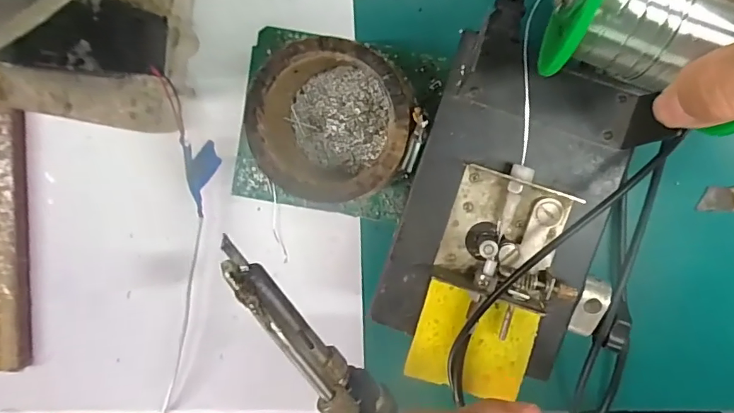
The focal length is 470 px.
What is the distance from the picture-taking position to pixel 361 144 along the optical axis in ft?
1.048

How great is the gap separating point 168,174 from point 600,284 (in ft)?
1.030

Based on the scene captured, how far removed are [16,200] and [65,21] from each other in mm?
192

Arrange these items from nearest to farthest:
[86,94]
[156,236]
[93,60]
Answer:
[93,60], [86,94], [156,236]

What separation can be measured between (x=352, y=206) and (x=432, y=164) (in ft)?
0.317

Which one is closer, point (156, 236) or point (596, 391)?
point (596, 391)

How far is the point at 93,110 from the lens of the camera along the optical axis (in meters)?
0.339

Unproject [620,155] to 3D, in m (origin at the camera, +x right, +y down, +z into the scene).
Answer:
(0.141, -0.028, 0.242)

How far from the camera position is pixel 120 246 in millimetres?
383

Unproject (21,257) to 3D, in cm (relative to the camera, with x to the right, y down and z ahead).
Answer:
(-25.6, 3.7, 39.1)

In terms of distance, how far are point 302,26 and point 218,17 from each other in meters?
0.061

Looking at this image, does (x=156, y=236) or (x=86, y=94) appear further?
(x=156, y=236)

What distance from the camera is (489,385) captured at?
26.4 cm

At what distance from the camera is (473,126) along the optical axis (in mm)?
254

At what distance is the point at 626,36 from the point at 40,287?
44.7 centimetres

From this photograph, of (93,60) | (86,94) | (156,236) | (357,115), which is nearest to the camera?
(93,60)

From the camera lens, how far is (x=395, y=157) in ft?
0.894

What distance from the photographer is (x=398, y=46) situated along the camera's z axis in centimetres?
31.9

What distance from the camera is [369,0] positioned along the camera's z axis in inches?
12.52

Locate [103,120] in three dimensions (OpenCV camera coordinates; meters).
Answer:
(-0.179, -0.060, 0.344)

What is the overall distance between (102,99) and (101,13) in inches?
3.79

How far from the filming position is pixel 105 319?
15.88 inches

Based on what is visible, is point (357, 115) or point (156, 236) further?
point (156, 236)
